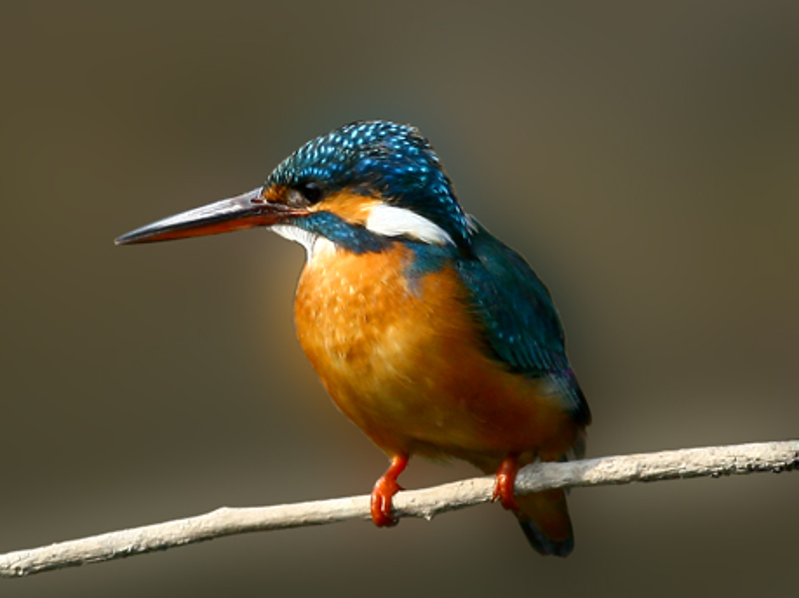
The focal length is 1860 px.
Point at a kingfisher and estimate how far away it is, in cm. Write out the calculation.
Pixel: (416, 317)
Endpoints: (288, 157), (573, 543)
Size in the image = √((573 - 288)² + (543 - 157)²) = 480 px
Physical size ≈ 11.2 cm
Distance = focal length × physical size / size in the image = 1860 × 11.2 / 480 = 43.4 cm
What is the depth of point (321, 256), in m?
0.433
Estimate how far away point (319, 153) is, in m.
0.414
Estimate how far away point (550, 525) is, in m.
0.479
